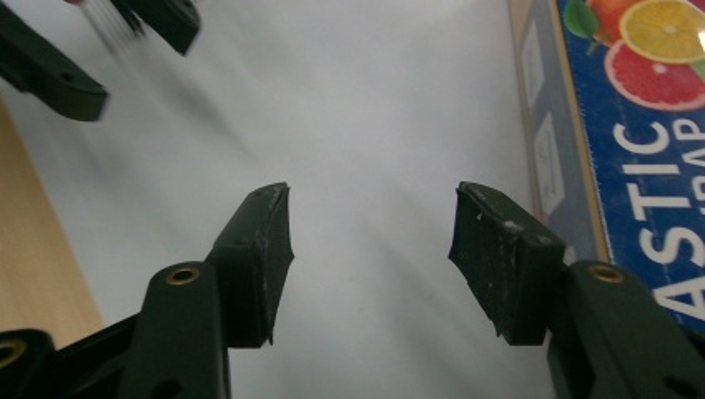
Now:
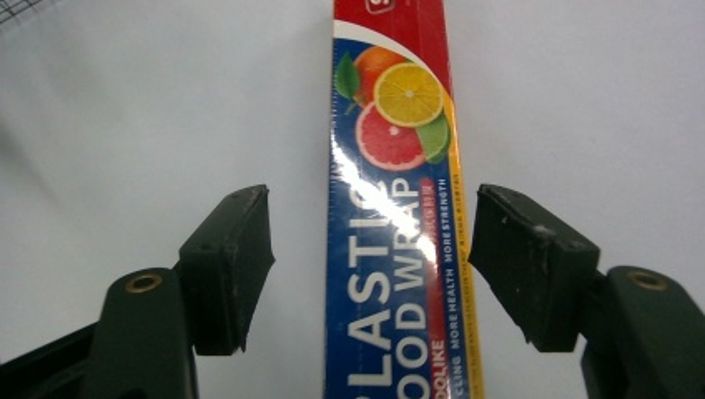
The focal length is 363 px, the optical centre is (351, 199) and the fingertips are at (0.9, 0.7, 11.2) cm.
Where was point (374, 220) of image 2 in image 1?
[660, 166]
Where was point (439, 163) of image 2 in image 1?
out of view
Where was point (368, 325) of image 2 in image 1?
[684, 292]
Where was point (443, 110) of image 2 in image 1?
out of view
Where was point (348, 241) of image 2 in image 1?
[627, 190]
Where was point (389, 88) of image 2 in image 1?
[641, 25]
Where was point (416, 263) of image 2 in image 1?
out of view
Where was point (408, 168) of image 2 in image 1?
[691, 108]
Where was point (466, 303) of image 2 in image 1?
out of view
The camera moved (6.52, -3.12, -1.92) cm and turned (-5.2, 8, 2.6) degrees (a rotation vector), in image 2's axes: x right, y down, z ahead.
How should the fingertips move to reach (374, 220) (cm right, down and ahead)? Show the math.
Same point in image 1: (660, 166)
Lens distortion: small
With the camera's turn undone = (660, 166) rotated by (5.2, -8, -2.6) degrees = (582, 126)
Shift in x = 582 - 374 = 208 px
Pixels from centre = 582 - 351 = 231 px
Depth = (focal length * move right - pixels from centre * move ahead) / shift = (363 * 6.52 - 231 * (-1.92)) / 208 = (2366.76 - (-443.52)) / 208 = 2810.28 / 208 = 13.5 cm
Right of the camera = (x - centre x) * depth / focal length = (374 - 351) * 13.5 / 363 = 0.9 cm
Down from the camera = (y - centre y) * depth / focal length = (220 - 199) * 13.5 / 363 = 0.8 cm
From the fingertips = (right, down, depth) - fingertips = (0.9, 0.8, 13.5) - (0.9, 0.7, 11.2) = (0.0, 0.1, 2.3) cm
Between the fingers? no
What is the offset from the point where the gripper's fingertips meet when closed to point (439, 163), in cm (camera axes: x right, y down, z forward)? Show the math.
Same point in image 1: out of view, so can't triangulate
Depth by eye ≈ 14.1 cm
Right of the camera = (x - centre x) * depth / focal length = (439 - 351) * 14.1 / 363 = 3.4 cm
Down from the camera = (y - centre y) * depth / focal length = (163 - 199) * 14.1 / 363 = -1.4 cm
From the fingertips = (right, down, depth) - fingertips = (3.4, -1.4, 14.1) - (0.9, 0.7, 11.2) = (2.5, -2.1, 2.9) cm
Between the fingers? no
